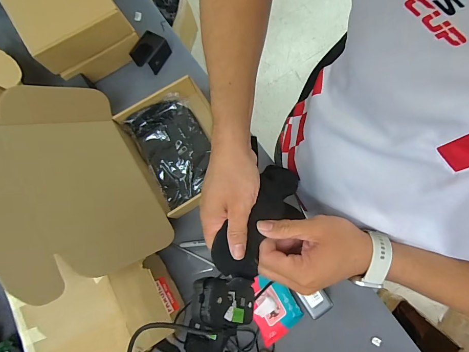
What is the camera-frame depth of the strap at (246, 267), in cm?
35.3
